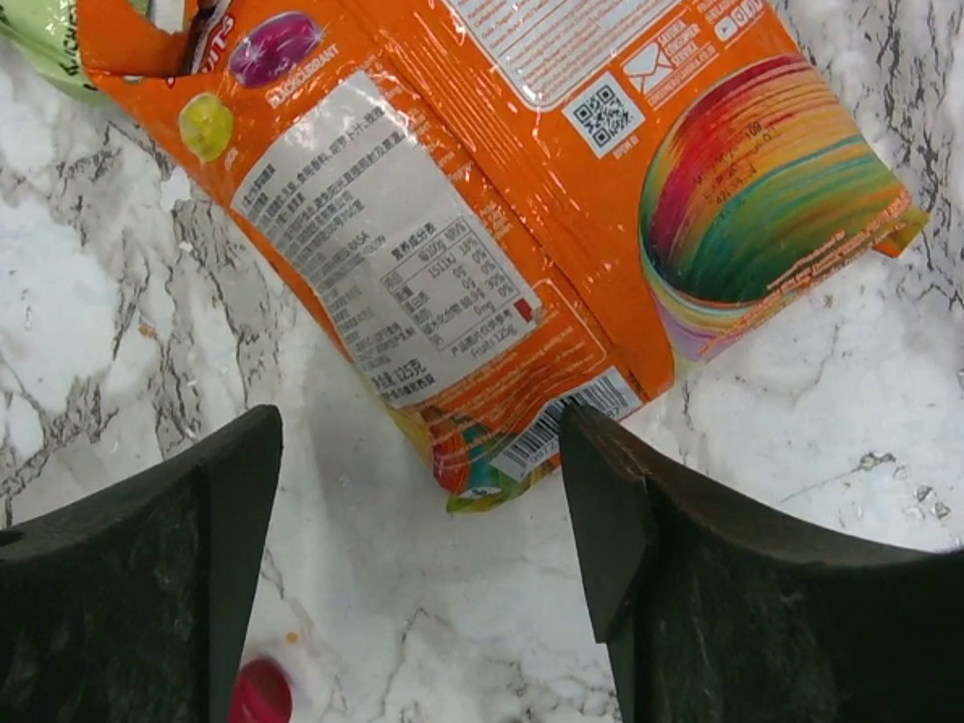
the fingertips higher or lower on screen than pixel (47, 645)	higher
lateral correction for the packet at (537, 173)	right
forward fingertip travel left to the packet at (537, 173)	19 millimeters
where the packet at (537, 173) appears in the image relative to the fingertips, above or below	above
